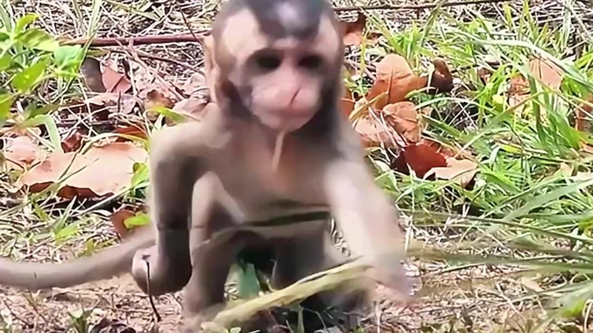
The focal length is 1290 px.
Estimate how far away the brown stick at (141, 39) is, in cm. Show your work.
Opposite edges: (63, 44), (203, 37)
Actual span ≈ 31.5 cm
Span in pixels = √((203 − 63)² + (44 − 37)²) = 140 px
Distance = focal length × actual span ÷ span in pixels = 1290 × 31.5 ÷ 140 = 290.2 cm
